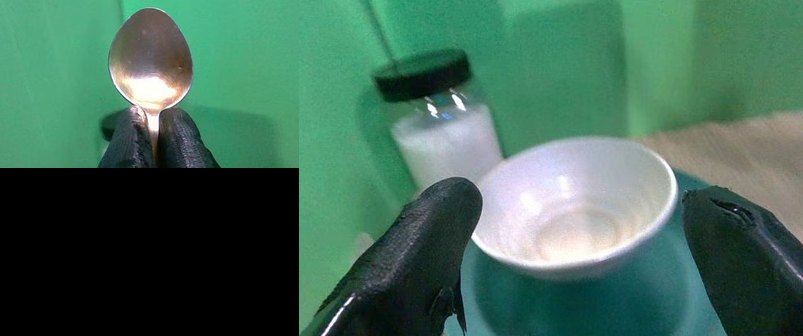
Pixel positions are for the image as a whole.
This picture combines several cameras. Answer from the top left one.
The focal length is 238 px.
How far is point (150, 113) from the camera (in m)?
0.105
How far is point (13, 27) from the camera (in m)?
0.357
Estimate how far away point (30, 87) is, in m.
0.374
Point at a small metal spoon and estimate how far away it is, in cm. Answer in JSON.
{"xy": [150, 58], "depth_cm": 11.6}
